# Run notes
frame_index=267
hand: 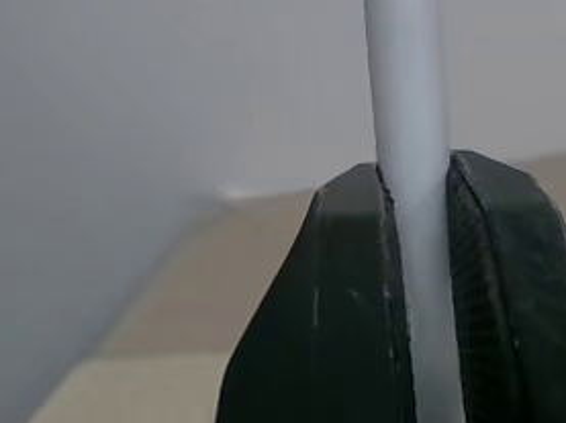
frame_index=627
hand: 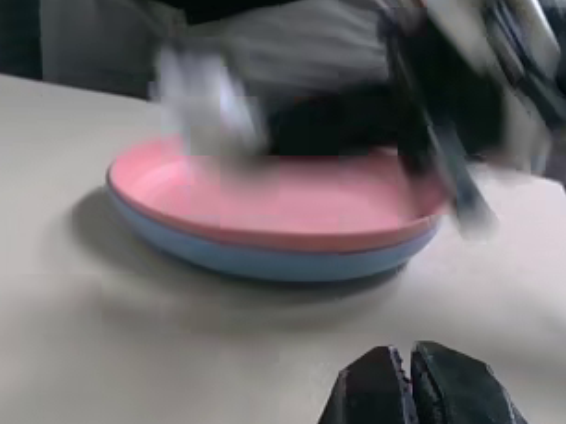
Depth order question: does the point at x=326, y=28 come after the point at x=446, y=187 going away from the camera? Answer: Yes.
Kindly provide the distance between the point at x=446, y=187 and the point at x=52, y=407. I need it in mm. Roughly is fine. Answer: ~165mm.
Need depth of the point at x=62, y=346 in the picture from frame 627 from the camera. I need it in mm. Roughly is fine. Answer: ~295mm.
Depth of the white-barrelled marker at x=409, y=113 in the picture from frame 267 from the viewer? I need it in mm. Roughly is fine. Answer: ~90mm.
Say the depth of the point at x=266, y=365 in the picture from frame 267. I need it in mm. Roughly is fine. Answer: ~66mm.
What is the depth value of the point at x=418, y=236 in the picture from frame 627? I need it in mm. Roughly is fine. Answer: ~370mm.
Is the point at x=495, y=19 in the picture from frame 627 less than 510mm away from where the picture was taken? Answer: Yes.
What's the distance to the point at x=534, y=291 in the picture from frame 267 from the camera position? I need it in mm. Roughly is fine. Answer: ~67mm.
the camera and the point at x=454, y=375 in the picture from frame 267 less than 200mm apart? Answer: Yes.
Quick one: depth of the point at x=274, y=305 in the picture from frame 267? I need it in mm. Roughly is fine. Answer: ~71mm.
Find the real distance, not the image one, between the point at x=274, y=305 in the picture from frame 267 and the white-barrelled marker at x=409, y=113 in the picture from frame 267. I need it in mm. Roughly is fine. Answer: ~31mm.
